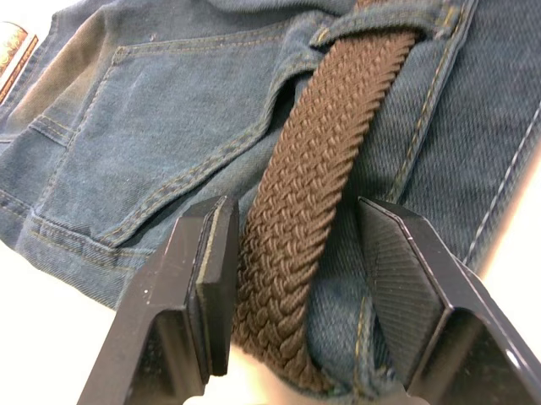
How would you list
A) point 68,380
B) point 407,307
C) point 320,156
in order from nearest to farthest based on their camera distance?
1. point 407,307
2. point 320,156
3. point 68,380

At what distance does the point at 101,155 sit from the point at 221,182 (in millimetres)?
108

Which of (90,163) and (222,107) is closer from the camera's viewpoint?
(222,107)

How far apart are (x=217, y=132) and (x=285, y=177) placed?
0.218 feet

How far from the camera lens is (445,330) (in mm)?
63

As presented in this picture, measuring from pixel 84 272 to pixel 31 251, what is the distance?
5.7 centimetres

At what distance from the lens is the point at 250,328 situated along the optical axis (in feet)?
0.281

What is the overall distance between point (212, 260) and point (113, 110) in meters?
0.189

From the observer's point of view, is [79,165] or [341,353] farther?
[79,165]

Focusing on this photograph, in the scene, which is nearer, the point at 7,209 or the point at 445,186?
the point at 445,186

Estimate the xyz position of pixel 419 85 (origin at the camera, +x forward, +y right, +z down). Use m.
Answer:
(0.096, 0.044, -0.034)

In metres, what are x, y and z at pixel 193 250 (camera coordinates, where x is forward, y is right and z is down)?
(0.071, -0.016, 0.010)

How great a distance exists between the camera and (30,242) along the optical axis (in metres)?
0.191

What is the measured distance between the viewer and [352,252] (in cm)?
10.4

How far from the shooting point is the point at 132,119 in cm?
20.1

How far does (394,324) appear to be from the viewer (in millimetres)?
81

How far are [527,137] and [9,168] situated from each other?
295mm

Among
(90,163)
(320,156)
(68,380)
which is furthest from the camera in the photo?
(90,163)

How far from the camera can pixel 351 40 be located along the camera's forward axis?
0.114 metres

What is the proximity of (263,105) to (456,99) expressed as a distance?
7.4 cm

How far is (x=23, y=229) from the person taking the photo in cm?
20.2

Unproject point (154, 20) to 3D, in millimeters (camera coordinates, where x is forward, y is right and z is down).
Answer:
(243, -85, -134)

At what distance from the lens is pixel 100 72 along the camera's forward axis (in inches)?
9.96
